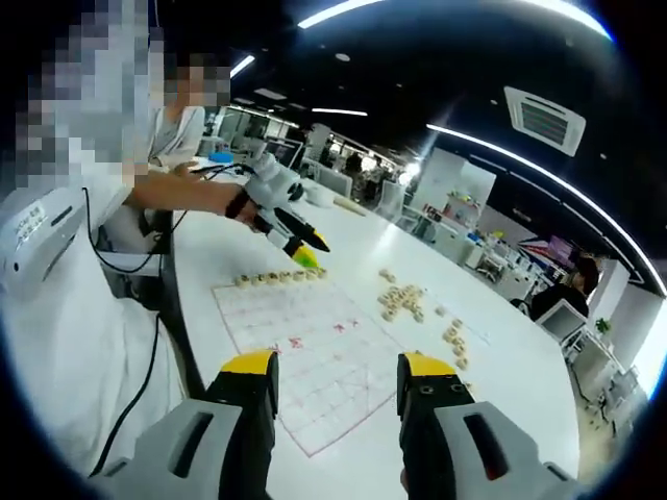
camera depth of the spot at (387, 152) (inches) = 184.3
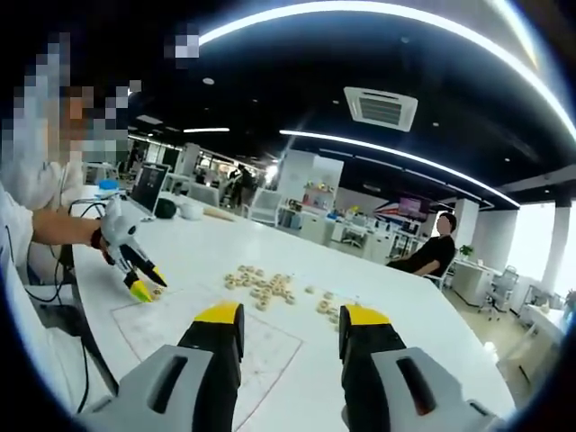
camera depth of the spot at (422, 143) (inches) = 106.4
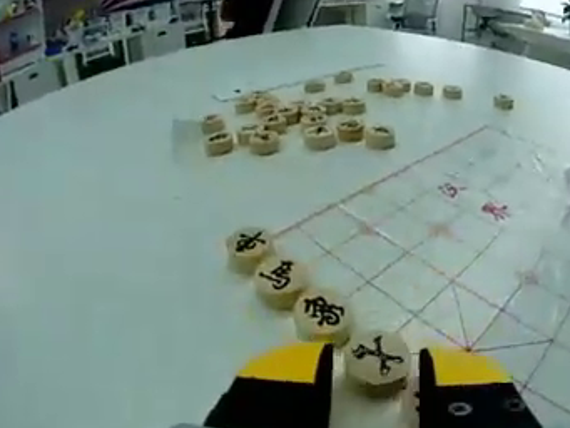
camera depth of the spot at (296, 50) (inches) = 27.6
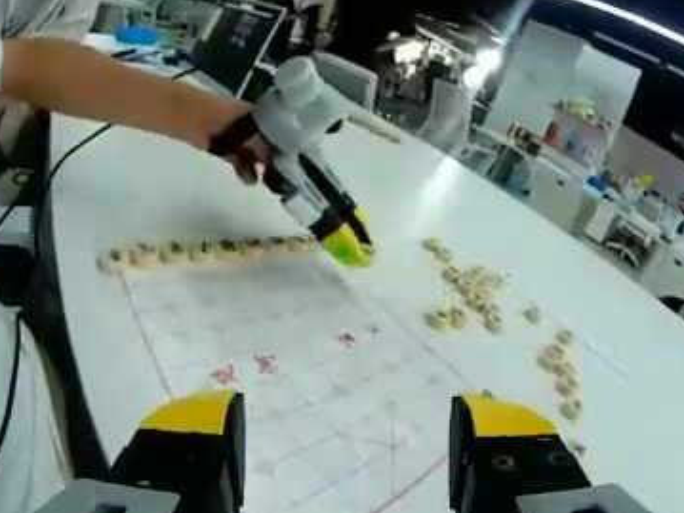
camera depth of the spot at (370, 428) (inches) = 11.2
